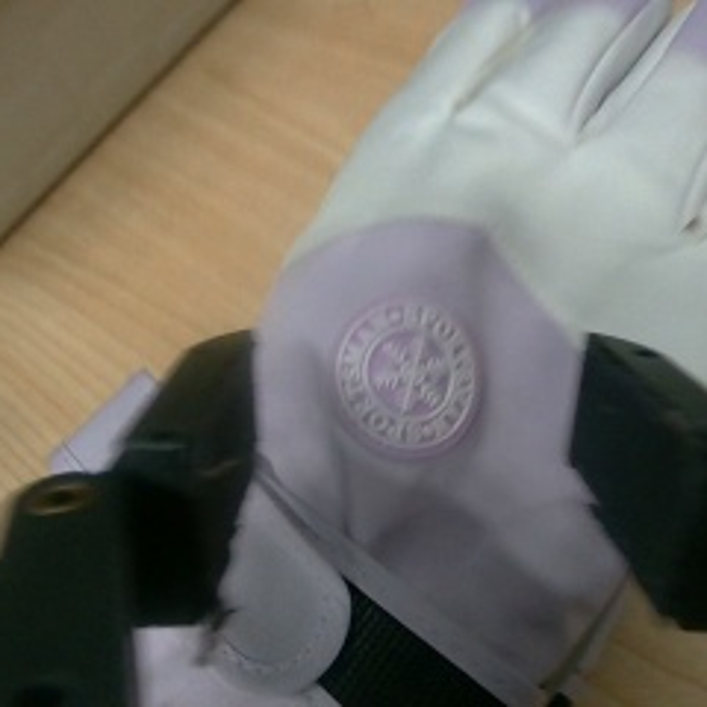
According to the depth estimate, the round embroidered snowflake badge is 117 millimeters from the camera.
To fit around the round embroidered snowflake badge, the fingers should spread 25 millimeters.
